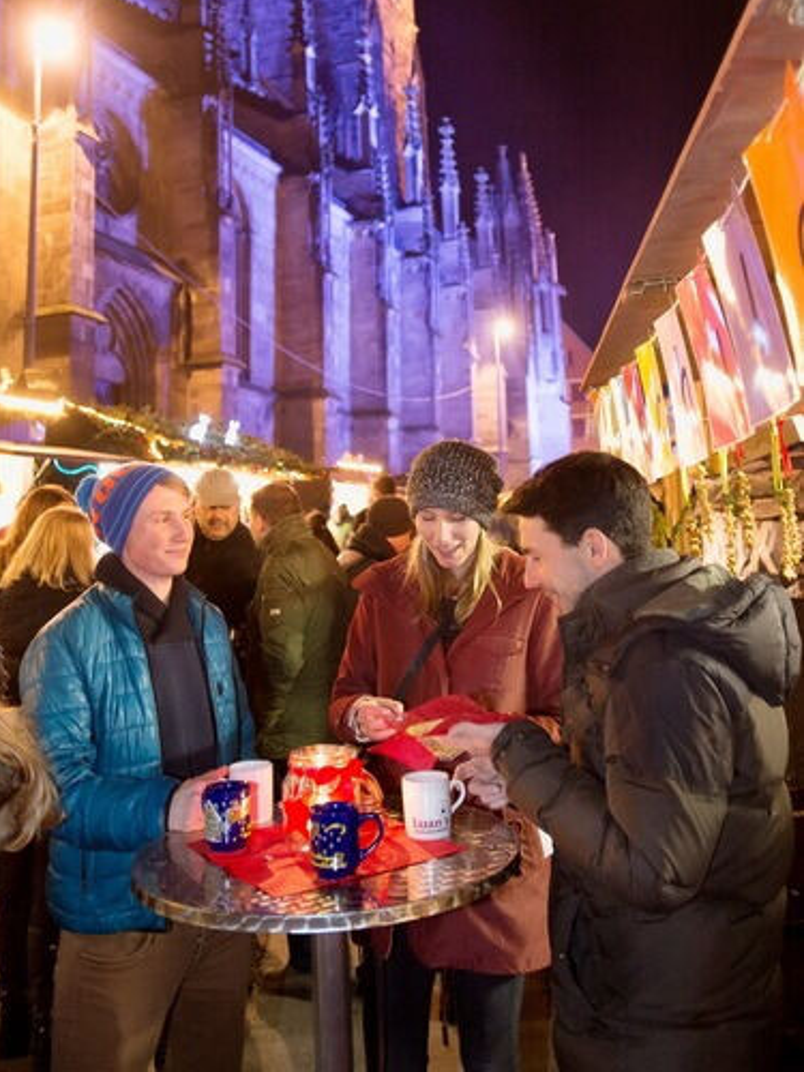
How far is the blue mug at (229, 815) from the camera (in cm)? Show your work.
Opposite edges: (226, 778), (226, 853)
Real span ~ 18.9 cm
Apparent span = 853 - 778 = 75 px
Focal length ~ 870 px
Depth = focal length * real span / apparent span = 870 * 18.9 / 75 = 219.2 cm
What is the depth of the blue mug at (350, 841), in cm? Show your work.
Opposite edges: (338, 800), (338, 882)
Real span ~ 19.2 cm
Apparent span = 882 - 800 = 82 px
Depth = focal length * real span / apparent span = 870 * 19.2 / 82 = 203.7 cm
